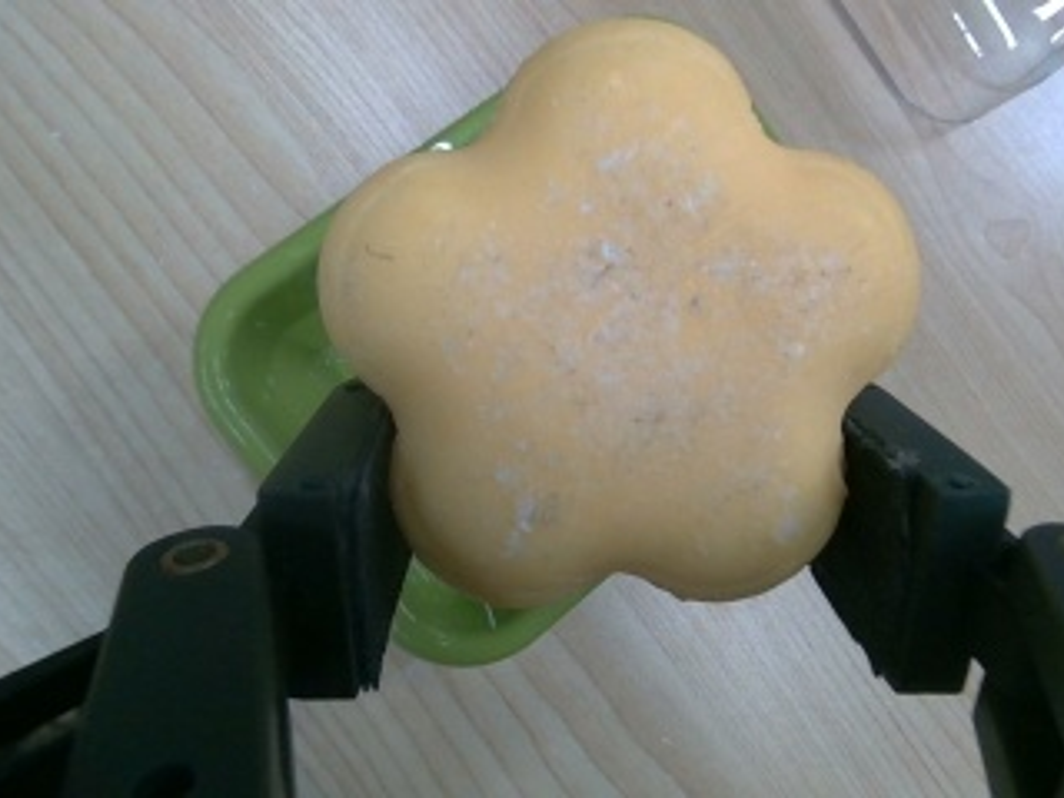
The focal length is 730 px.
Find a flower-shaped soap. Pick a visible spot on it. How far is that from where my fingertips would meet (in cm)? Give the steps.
Where the fingertips would meet: pixel (617, 440), depth ≈ 11.2 cm
Flower-shaped soap: pixel (623, 307), depth ≈ 7.5 cm
Forward = object depth − fingertip depth = 7.5 − 11.2 = -3.7 cm
Right of the fingertips ≈ -0.2 cm
Down from the fingertips ≈ -1.6 cm
Total distance = √(forward² + right² + down²) = √((-3.7)² + (-0.2)² + (-1.6)²) = 4.0 cm
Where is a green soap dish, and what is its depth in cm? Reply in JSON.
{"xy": [247, 354], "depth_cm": 13.1}
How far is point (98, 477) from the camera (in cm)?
16.1
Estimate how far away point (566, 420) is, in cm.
7.5
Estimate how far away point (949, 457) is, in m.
0.075
